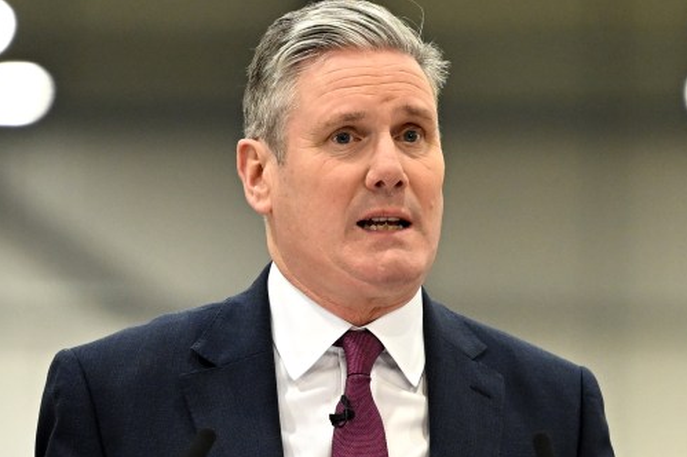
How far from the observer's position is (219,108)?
1794cm

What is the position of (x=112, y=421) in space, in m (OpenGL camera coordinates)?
(-0.31, -0.26, -5.25)

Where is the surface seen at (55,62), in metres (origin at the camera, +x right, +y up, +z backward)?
(-1.34, 0.77, -18.04)

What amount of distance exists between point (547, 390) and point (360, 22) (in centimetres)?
58

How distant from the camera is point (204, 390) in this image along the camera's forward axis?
5295 mm

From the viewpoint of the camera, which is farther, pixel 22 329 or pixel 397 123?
pixel 22 329

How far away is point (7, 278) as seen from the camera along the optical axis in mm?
17765

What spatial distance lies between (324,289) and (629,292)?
12.7 meters

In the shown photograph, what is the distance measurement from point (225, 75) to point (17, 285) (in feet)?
4.52

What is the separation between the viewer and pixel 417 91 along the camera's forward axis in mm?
5291

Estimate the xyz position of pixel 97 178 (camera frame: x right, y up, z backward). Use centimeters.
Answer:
(-114, 23, -1796)

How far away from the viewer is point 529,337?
17949 millimetres

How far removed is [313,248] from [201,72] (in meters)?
12.7

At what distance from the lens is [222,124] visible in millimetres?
17911

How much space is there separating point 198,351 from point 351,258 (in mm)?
286

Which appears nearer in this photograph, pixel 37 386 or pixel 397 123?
pixel 397 123

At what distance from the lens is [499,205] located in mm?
18048

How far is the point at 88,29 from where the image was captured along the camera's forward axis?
713 inches

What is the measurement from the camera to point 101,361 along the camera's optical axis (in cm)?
539

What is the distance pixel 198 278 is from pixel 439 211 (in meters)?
12.4

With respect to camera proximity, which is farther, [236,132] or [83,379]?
[236,132]
